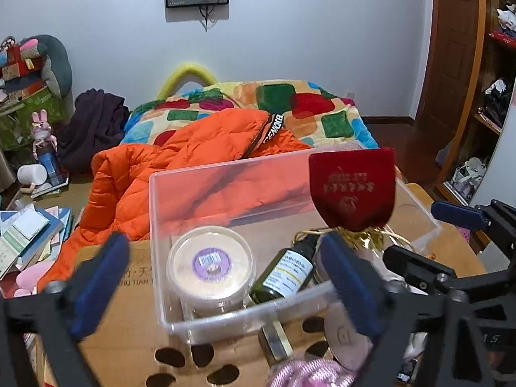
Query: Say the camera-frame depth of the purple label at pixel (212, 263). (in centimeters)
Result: 17.9 centimeters
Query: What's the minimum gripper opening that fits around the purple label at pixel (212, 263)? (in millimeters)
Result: 29 millimeters
